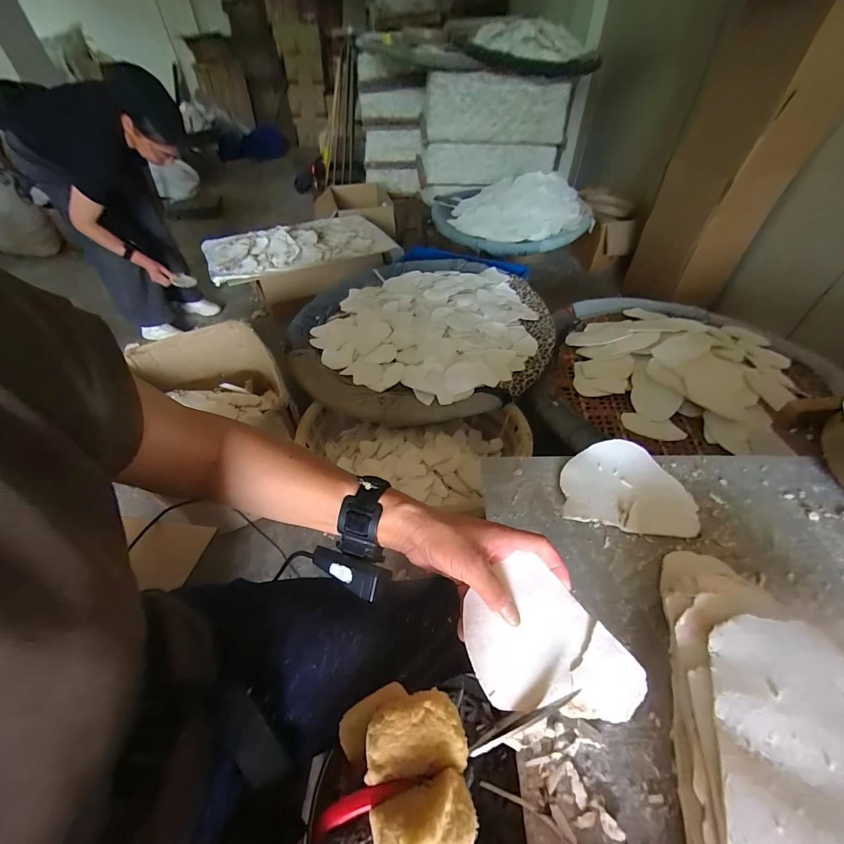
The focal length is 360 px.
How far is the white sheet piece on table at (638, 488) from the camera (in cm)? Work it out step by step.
Edges: (559, 477), (698, 508)
True size ~ 17.8 cm
Apparent size = sqrt((698 - 559)**2 + (508 - 477)**2) = 142 px
Distance from the camera = focal length * true size / apparent size = 360 * 17.8 / 142 = 45.1 cm
